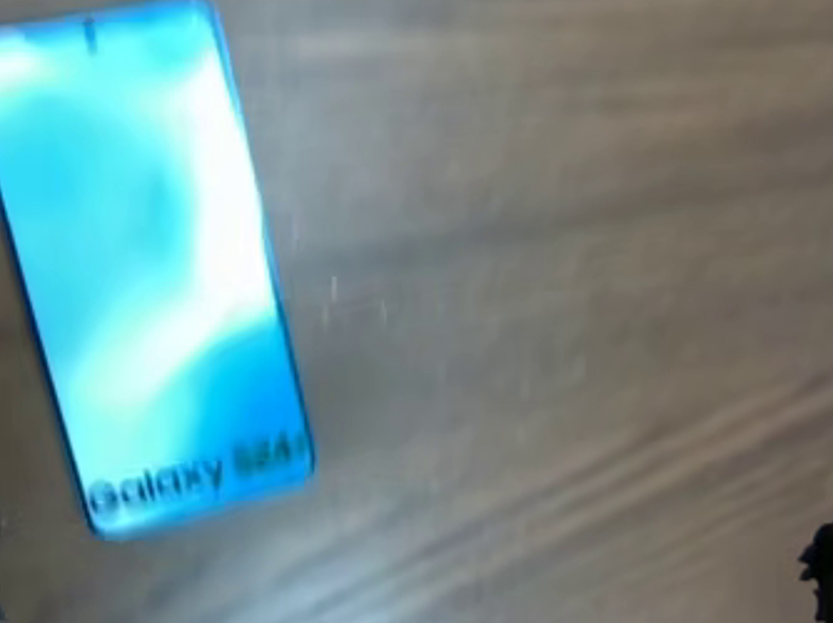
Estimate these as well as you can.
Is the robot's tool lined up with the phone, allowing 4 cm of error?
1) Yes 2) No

2

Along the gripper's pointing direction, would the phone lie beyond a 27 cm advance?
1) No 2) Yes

1

